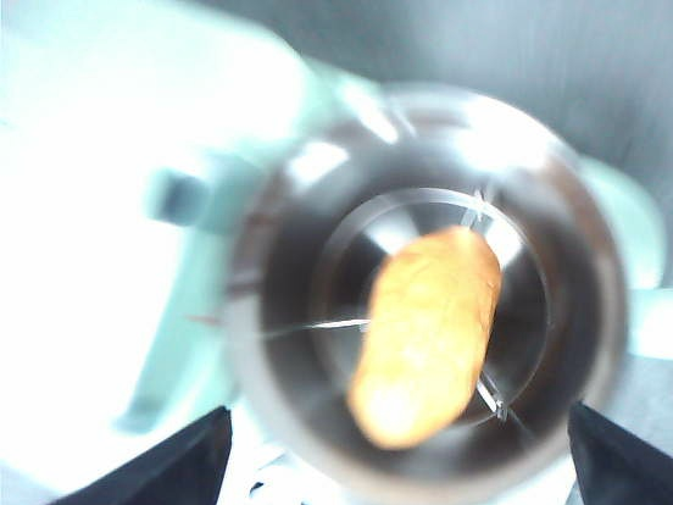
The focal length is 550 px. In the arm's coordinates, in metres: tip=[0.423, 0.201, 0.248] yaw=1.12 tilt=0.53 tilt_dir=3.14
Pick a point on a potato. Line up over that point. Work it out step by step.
Potato: at (434, 292)
Spot straight below the gripper: (453, 394)
Gap right in the picture ≈ -0.007 m
Gap up in the picture ≈ 0.037 m
Picture right, in the arm's axes = (cos(yaw), sin(yaw)) = (cos(1.12), sin(1.12)) = (0.436, 0.900)
Picture up, in the arm's axes = (-sin(yaw), cos(yaw)) = (-0.900, 0.436)
Move = gap right · picture right + gap up · picture up = -0.007 · (0.436, 0.900) + 0.037 · (-0.900, 0.436) = (-0.036, 0.010) m
New position = tip + move = (0.423, 0.201) + (-0.036, 0.010) = (0.387, 0.211) m
Distance to move = √((-0.036)² + 0.010²) = 0.037 m
Lined up before the move (within 0.02 m)? 0.037 ≥ 0.02, so no
